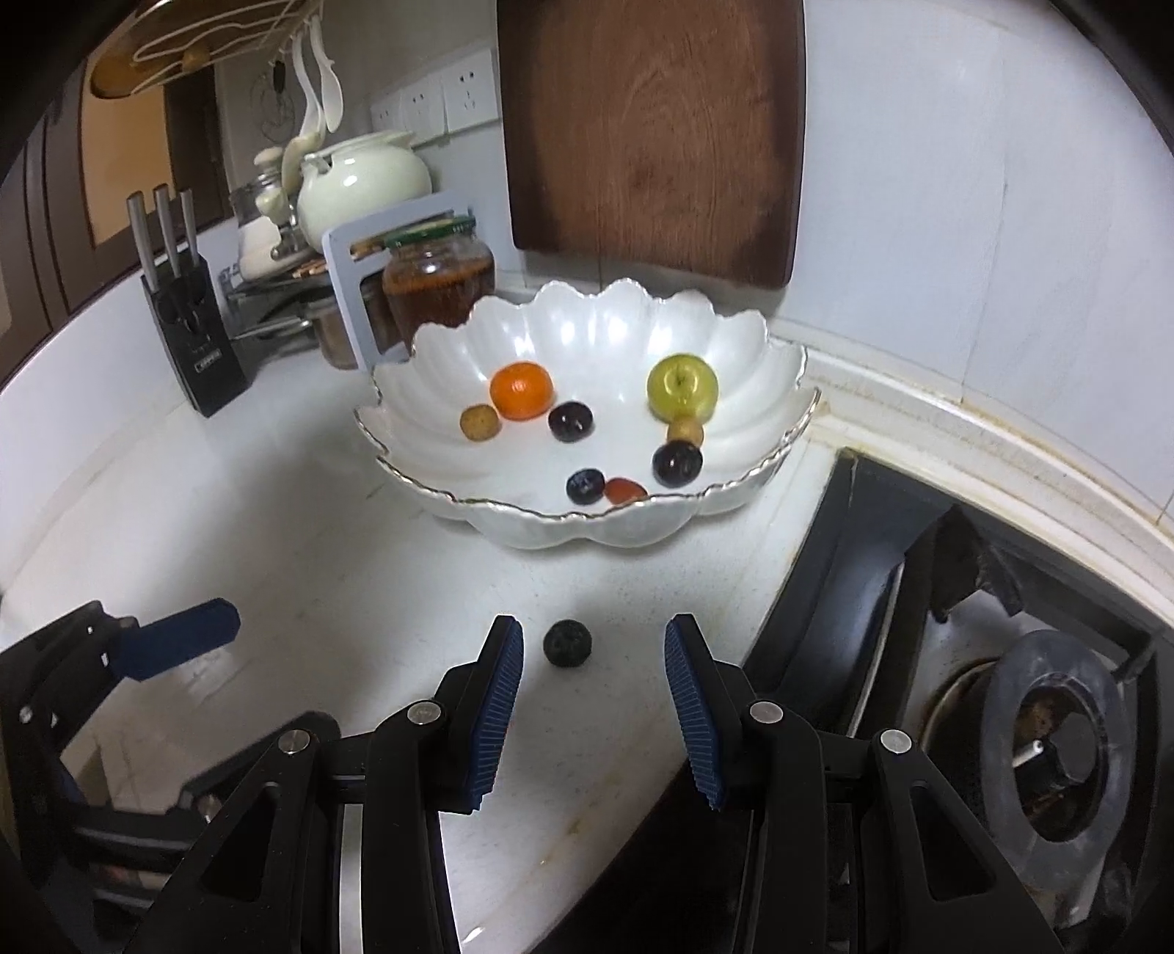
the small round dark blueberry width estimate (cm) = 2.2
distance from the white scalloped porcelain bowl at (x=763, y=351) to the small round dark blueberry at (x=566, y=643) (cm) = 23.7
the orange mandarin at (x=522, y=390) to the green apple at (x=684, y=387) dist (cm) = 11.0
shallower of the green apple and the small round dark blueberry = small round dark blueberry
